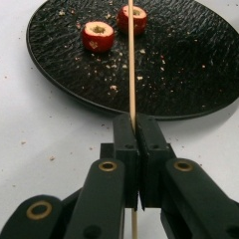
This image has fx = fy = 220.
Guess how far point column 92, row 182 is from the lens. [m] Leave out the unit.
0.063
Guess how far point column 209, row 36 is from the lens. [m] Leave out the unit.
0.230
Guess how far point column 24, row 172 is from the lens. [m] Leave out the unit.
0.133
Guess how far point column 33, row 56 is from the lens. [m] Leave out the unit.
0.164
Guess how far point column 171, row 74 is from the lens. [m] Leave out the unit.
0.194
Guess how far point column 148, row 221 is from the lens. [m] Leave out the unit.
0.126
